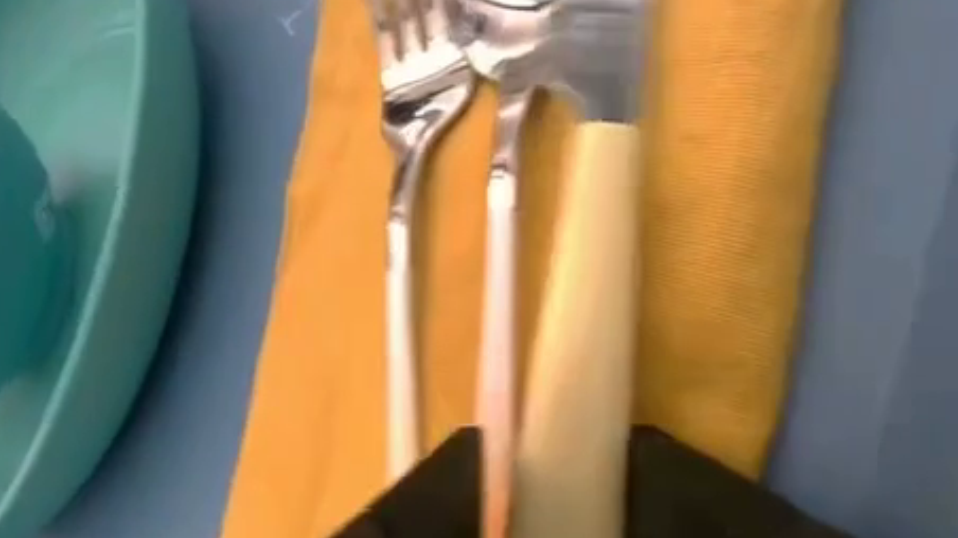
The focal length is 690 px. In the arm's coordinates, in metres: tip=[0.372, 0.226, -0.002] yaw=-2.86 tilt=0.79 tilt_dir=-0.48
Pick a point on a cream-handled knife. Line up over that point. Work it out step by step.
Cream-handled knife: pixel (571, 416)
Going straight down, the gripper lands at: (552, 450)
Offset right in the image ≈ 0.012 m
Offset up in the image ≈ 0.005 m
Image right, in the arm's axes = (cos(yaw), sin(yaw)) = (cos(-2.86), sin(-2.86)) = (-0.961, -0.278)
Image up, in the arm's axes = (-sin(yaw), cos(yaw)) = (0.278, -0.961)
Move = offset right · image right + offset up · image up = 0.012 · (-0.961, -0.278) + 0.005 · (0.278, -0.961) = (-0.010, -0.008) m
Goal = tip + move = (0.372, 0.226) + (-0.010, -0.008) = (0.362, 0.218) m
Distance to move = √((-0.010)² + (-0.008)²) = 0.013 m
Lined up before the move (within 0.02 m)? 0.013 < 0.02, so yes
